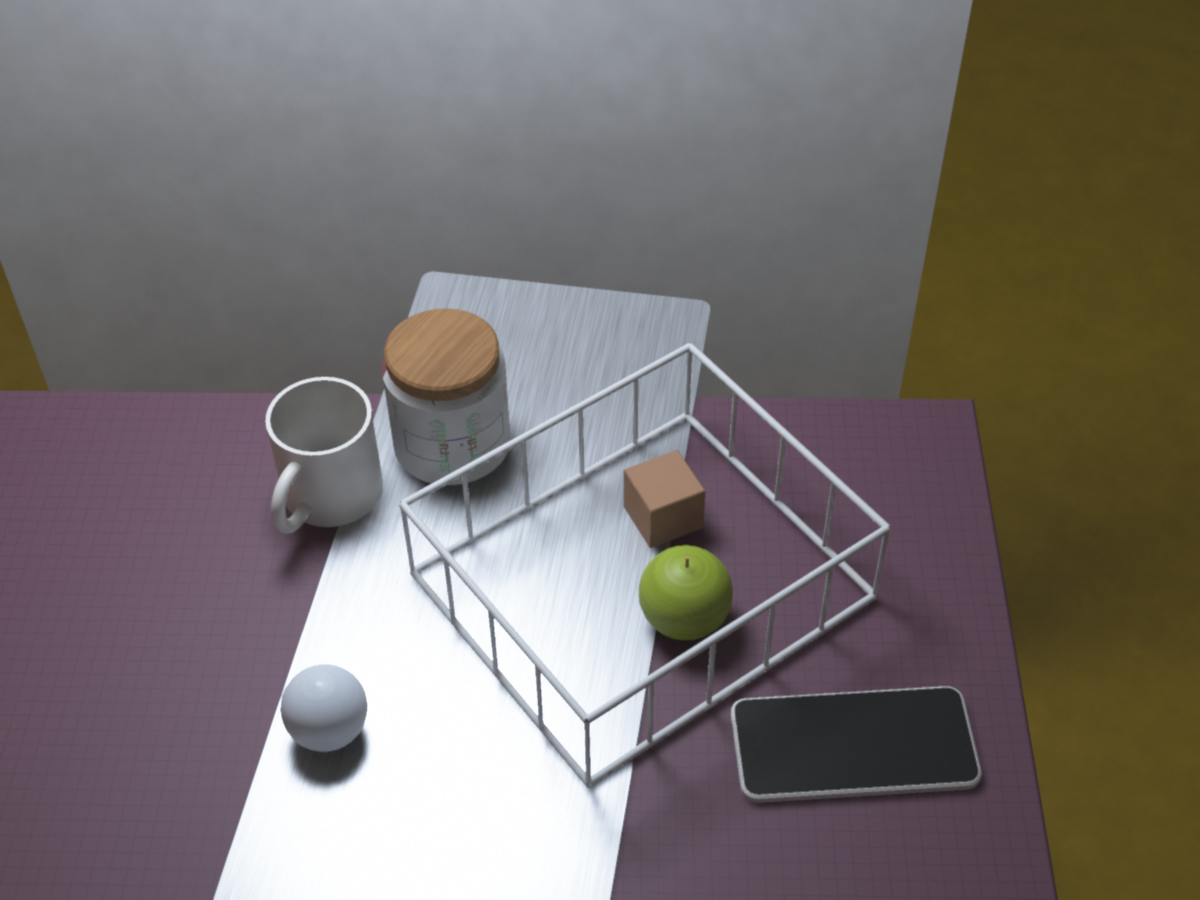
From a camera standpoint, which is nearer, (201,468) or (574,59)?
(201,468)

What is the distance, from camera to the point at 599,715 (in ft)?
3.415

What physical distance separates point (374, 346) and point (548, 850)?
0.768 m

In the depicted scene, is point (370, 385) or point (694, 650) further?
point (370, 385)

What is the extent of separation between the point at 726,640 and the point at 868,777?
0.142 meters

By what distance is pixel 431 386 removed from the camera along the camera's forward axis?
1.186m

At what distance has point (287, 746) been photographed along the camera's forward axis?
1.121 metres

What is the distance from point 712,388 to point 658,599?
0.646 meters

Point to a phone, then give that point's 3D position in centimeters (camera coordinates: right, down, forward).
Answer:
(854, 744), at (16.7, 19.3, 111.2)

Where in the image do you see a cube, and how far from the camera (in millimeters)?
(663, 498), 1201 millimeters

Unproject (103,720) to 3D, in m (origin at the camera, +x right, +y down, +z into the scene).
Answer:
(-0.334, 0.182, 1.139)

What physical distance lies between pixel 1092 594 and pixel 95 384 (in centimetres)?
136.9

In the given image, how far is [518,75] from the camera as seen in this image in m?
1.463

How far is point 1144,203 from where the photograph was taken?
2885mm

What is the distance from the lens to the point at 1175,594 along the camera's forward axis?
2351 millimetres

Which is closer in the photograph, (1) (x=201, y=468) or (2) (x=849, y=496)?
(2) (x=849, y=496)

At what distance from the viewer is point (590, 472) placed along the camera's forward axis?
4.159 feet

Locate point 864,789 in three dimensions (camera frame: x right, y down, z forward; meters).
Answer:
(0.170, 0.219, 1.091)

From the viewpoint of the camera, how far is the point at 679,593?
113.3cm
